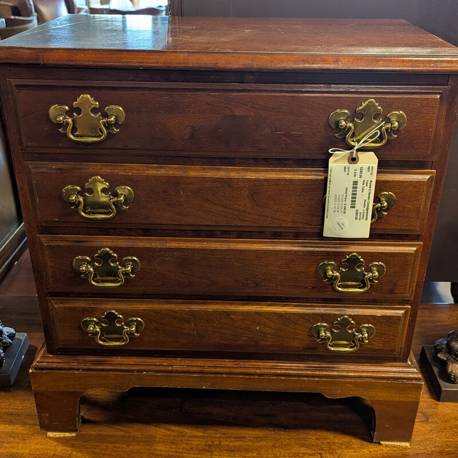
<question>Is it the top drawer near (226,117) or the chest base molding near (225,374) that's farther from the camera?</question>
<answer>Farther: the chest base molding</answer>
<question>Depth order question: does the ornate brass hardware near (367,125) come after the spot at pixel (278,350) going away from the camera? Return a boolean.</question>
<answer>false</answer>
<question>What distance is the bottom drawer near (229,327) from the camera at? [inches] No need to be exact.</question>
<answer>48in, roughly.</answer>
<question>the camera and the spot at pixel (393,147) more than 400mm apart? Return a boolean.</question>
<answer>true</answer>
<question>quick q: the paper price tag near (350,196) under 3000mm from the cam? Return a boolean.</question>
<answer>true</answer>
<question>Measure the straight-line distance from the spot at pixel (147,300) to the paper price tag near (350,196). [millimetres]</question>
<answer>About 345mm apart.</answer>
